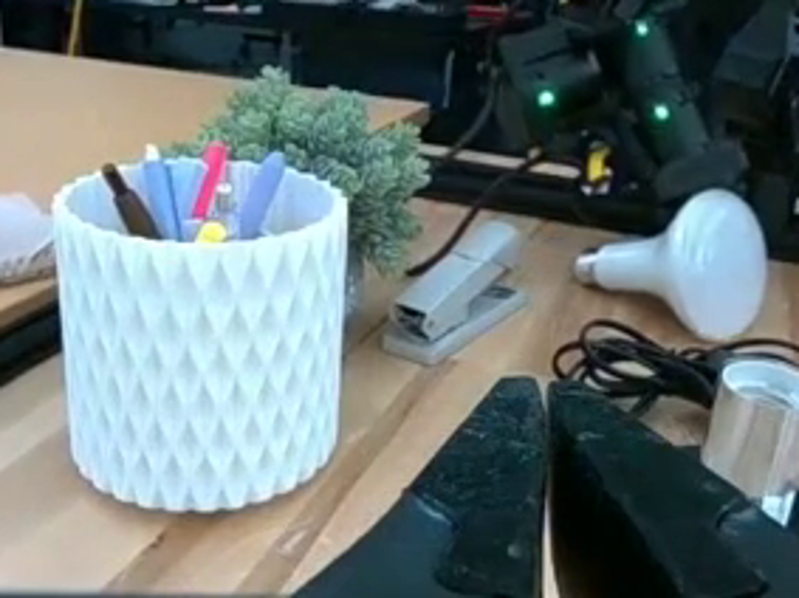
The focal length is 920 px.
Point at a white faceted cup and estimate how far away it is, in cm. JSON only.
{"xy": [201, 322], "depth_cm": 33.7}
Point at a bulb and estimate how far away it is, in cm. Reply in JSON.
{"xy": [695, 266], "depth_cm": 54.6}
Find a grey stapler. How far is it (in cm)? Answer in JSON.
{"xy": [458, 300], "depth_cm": 53.6}
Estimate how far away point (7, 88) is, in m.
1.11
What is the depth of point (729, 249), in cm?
54.9
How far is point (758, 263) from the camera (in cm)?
56.5
